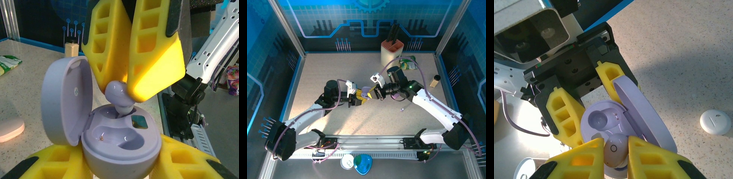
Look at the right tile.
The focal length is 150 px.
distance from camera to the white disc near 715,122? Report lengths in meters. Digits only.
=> 0.269
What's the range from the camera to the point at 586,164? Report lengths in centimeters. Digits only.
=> 7.3
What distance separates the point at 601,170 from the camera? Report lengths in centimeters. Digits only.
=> 6.3
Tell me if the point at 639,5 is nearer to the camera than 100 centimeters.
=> yep
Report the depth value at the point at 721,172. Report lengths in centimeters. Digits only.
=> 25.1
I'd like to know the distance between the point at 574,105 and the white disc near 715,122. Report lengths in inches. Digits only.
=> 10.6
